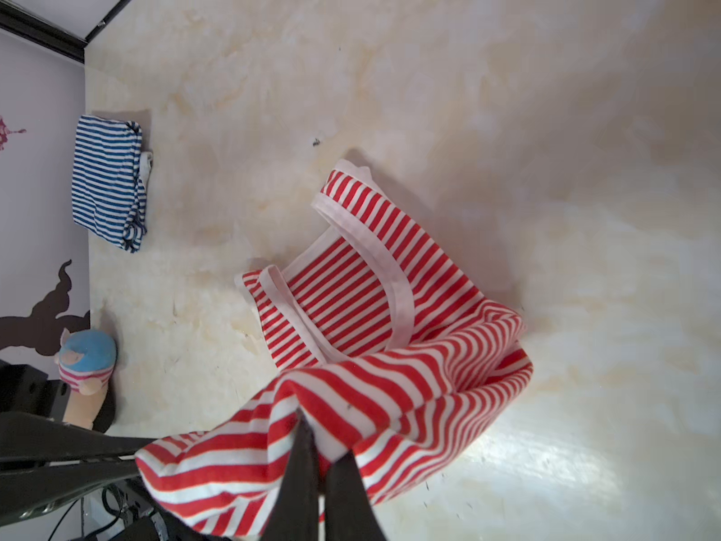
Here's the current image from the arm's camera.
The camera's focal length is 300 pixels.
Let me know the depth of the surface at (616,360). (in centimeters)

19.4 centimeters.

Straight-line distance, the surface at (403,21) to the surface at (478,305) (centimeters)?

21.0 centimeters.

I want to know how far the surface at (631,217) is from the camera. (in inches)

7.4 inches.

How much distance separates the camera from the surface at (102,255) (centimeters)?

48.7 centimeters.

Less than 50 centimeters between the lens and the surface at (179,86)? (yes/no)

Yes.

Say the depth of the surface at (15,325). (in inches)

18.5 inches.

